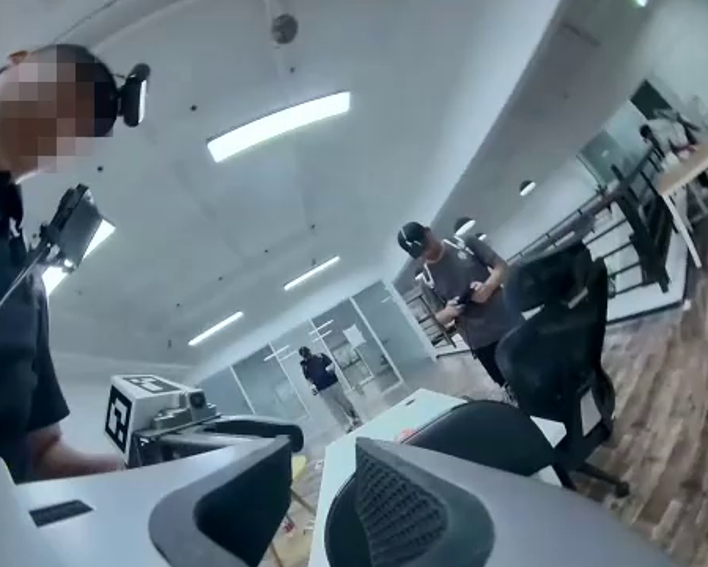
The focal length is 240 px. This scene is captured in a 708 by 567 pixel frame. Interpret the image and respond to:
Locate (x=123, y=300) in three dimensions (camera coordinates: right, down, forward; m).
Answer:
(-3.605, 0.130, 2.735)

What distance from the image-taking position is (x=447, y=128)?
8.144 feet

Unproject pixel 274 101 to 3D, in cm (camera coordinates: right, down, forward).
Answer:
(-75.2, -191.1, 211.7)

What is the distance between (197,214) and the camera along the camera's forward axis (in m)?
2.67

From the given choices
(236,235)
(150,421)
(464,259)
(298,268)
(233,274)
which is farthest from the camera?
(298,268)

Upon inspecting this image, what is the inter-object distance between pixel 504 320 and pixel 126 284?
14.403 ft

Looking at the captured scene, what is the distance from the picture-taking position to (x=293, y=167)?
9.891 feet

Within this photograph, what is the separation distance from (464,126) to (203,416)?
3076 millimetres

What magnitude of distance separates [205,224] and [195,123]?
4.599 ft

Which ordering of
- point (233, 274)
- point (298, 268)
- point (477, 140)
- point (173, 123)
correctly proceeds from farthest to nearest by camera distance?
point (298, 268)
point (233, 274)
point (477, 140)
point (173, 123)

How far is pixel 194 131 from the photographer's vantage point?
185.6 centimetres

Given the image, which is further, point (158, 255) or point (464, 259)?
point (158, 255)

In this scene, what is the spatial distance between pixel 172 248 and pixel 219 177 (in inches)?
48.79

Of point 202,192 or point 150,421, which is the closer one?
point 150,421

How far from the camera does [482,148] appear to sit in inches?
90.59

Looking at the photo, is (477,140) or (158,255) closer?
(477,140)

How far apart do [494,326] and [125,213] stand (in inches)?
138.52

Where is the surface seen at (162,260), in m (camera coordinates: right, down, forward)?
(-2.722, -0.420, 2.804)

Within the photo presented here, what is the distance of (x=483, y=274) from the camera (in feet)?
4.35

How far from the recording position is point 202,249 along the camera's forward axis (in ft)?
10.40

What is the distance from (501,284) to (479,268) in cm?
15.5

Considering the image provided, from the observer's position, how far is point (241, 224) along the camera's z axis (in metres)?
3.31

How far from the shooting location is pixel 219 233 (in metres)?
3.17
